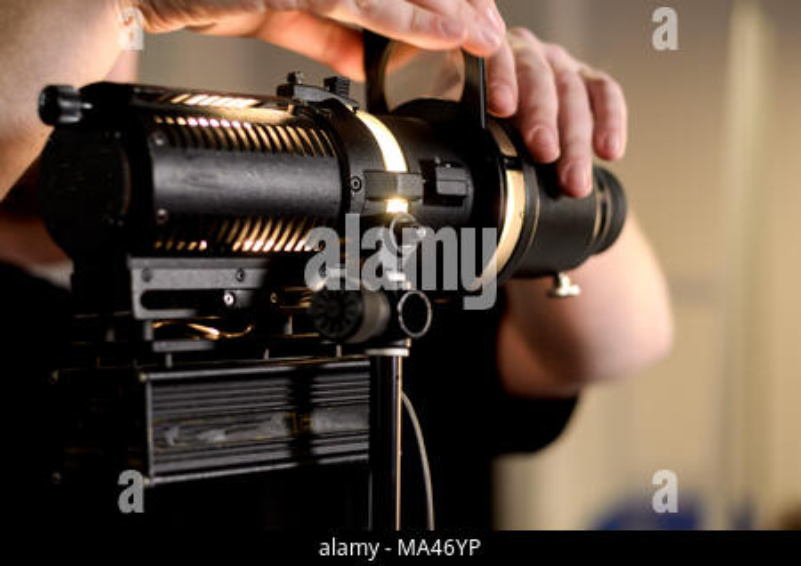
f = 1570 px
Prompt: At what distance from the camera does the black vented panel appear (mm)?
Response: 1152 millimetres

